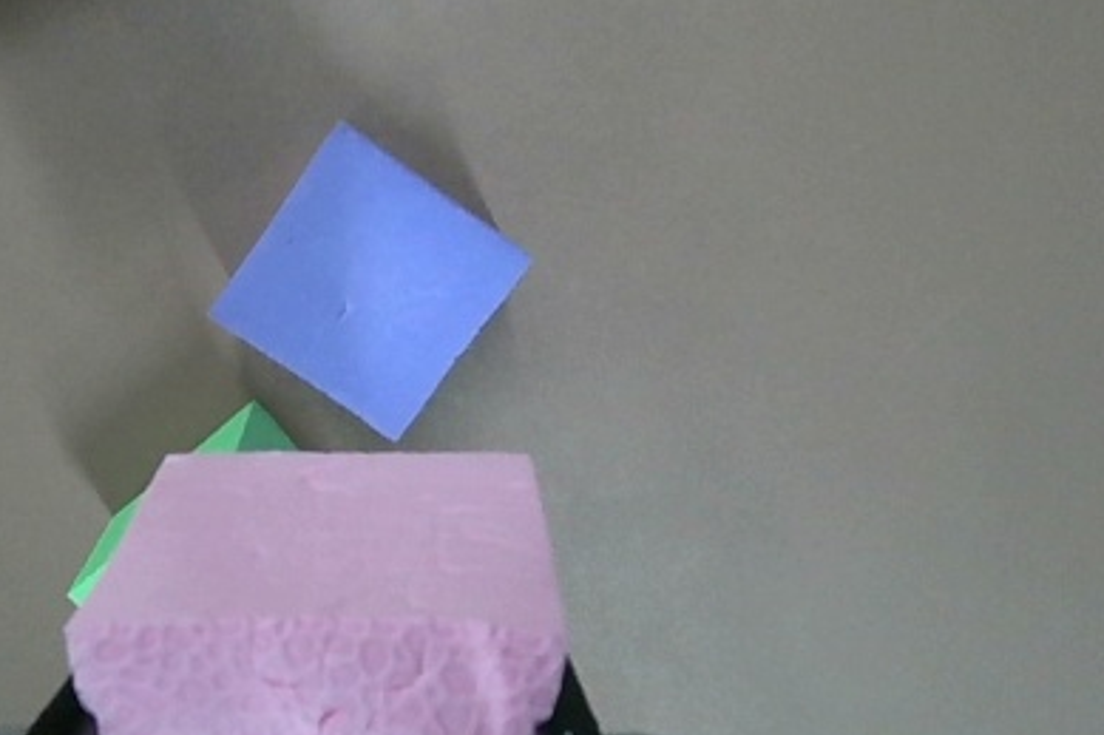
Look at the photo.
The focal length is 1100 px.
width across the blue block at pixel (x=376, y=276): 0.058 meters
